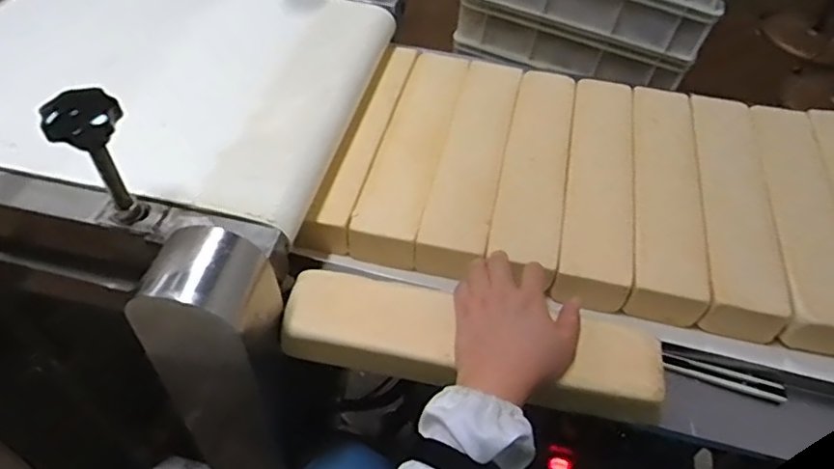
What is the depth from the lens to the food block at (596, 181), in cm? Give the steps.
Edges: (616, 83), (588, 308)
Real size parallel to the image plane: about 28.5 cm
Apparent size = sqrt((616 - 588)^2 + (308 - 83)^2) = 227 px
Focal length: about 600 px
Distance from the camera = focal length * real size / apparent size = 600 * 28.5 / 227 = 75.3 cm
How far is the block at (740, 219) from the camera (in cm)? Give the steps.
Edges: (737, 101), (744, 341)
Real size parallel to the image plane: about 29.4 cm
Apparent size = sqrt((744 - 737)^2 + (341 - 101)^2) = 240 px
Distance from the camera = focal length * real size / apparent size = 600 * 29.4 / 240 = 73.5 cm
